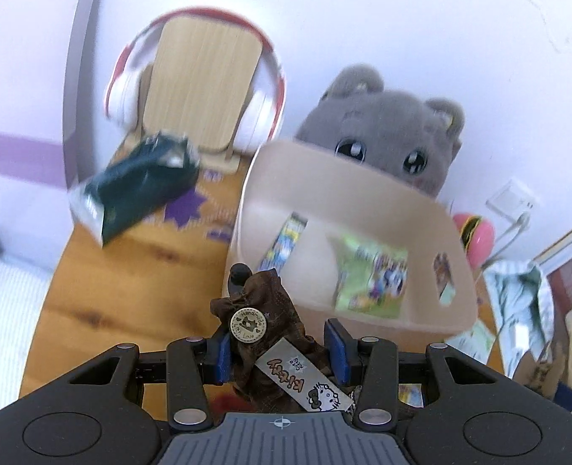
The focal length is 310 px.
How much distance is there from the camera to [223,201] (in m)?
0.429

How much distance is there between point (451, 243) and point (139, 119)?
47.6 centimetres

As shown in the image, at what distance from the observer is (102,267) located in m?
0.312

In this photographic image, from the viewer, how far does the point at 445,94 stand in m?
0.412

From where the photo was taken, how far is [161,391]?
26.4cm

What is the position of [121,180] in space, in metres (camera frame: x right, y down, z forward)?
(-0.177, -0.058, 0.305)

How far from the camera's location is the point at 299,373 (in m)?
0.123

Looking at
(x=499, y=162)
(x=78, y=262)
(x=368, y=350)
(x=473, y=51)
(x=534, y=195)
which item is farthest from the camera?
(x=534, y=195)

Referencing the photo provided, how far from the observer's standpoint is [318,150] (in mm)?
370

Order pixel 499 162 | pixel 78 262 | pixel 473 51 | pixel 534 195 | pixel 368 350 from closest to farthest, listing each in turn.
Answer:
pixel 368 350 → pixel 78 262 → pixel 473 51 → pixel 499 162 → pixel 534 195

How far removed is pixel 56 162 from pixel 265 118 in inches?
13.14

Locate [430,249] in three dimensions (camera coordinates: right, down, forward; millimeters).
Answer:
(216, 23, 434)

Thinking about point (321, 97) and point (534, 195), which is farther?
point (534, 195)

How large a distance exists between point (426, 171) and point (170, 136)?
0.380 m

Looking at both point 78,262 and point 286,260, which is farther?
point 286,260

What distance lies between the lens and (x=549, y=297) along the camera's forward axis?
564 mm

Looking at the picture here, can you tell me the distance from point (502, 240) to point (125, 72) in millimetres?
877

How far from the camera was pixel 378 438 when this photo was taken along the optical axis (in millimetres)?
51

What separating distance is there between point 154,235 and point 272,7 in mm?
328

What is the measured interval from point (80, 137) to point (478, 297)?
2.697 ft

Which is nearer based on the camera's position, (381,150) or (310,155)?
(310,155)

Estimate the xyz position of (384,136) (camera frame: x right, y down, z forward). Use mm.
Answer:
(136, -134, 407)

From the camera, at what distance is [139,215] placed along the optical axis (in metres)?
0.351
